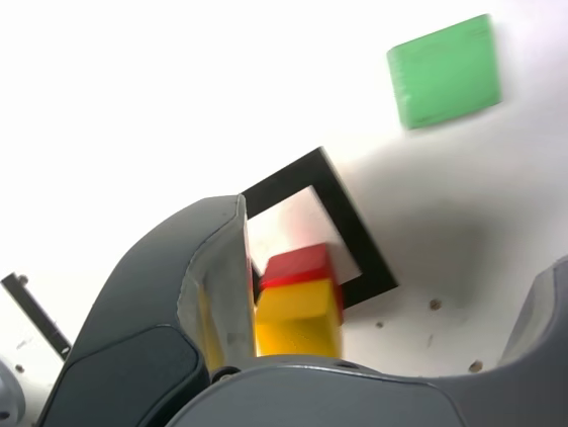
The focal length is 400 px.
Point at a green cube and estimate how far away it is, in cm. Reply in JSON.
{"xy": [443, 71], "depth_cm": 18.2}
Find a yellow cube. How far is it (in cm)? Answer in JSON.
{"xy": [297, 321], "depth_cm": 19.9}
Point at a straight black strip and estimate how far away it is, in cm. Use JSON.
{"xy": [12, 285], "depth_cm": 33.8}
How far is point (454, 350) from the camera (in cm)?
26.8
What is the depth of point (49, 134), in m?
0.281
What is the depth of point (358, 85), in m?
0.227
